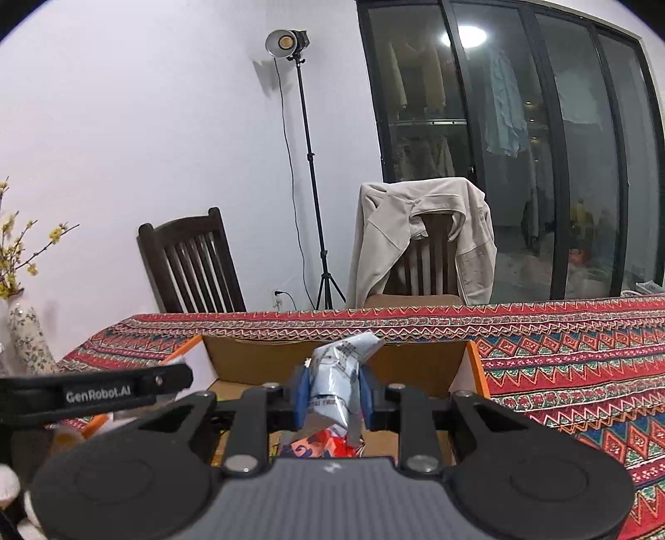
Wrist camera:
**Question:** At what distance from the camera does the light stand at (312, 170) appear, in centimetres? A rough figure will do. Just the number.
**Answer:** 159

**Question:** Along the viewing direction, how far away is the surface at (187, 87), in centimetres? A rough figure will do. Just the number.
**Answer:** 86

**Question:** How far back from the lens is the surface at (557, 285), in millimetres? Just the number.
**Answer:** 1673

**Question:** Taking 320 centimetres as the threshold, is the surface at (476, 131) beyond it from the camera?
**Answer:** no

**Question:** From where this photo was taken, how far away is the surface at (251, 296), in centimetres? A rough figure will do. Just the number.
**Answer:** 135

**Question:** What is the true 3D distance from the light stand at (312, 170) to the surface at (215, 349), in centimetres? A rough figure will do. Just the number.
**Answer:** 144

